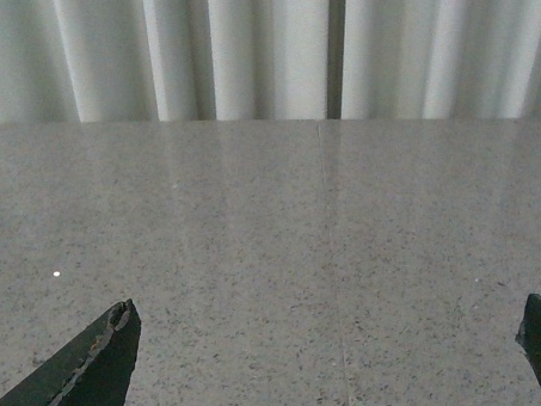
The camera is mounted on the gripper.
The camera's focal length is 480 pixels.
range to the spot at 268,67 (inches) = 26.3
foreground pick, the spot at 400,160 vs the spot at 436,69 = spot at 400,160
lens-to-spot at 418,80 distance (inches) = 26.0
the spot at 505,182 distance from viewpoint (inches) = 19.5
the spot at 514,34 range from camera (inches) = 24.7
the spot at 478,116 depth (inches) = 27.1
